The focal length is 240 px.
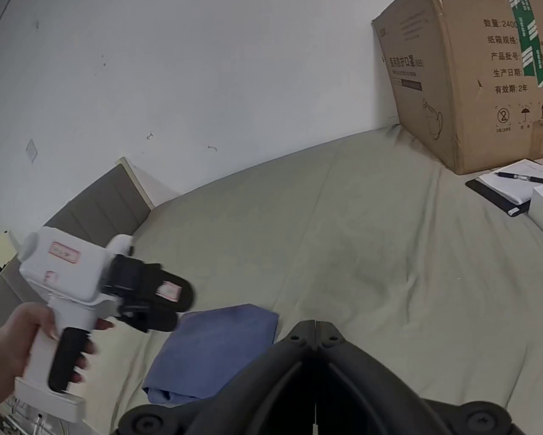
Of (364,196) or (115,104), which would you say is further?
(115,104)

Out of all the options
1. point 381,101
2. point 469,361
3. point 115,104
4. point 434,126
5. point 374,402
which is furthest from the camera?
point 115,104

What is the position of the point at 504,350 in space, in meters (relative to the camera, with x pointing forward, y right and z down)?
(0.167, 0.276, 0.166)

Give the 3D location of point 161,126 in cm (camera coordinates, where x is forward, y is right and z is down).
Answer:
(120.5, -61.8, -49.4)

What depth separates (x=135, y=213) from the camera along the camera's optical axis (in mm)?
1336

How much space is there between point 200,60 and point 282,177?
0.72 m

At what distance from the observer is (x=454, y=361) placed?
0.651 feet

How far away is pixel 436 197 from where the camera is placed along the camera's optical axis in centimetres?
44.8

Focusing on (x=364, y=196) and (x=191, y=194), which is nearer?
(x=364, y=196)

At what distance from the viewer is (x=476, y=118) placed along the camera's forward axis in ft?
1.29

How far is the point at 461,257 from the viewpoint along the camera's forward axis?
0.31m

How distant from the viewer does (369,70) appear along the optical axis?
0.88 m

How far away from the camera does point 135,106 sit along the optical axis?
115.6 cm

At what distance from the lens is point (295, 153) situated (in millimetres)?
1102

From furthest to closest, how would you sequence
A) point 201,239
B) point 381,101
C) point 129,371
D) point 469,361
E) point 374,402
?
point 381,101
point 201,239
point 129,371
point 469,361
point 374,402

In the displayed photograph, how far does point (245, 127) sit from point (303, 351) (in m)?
1.18

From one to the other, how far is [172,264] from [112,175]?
0.90 meters

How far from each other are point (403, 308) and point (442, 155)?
1.676ft

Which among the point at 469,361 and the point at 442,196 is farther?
the point at 442,196

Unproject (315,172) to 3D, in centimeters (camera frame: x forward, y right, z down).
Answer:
(82.4, 15.2, -15.9)

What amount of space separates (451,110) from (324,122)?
2.259 feet

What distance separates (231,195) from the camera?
97.9 centimetres

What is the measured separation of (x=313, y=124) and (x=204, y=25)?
730 mm
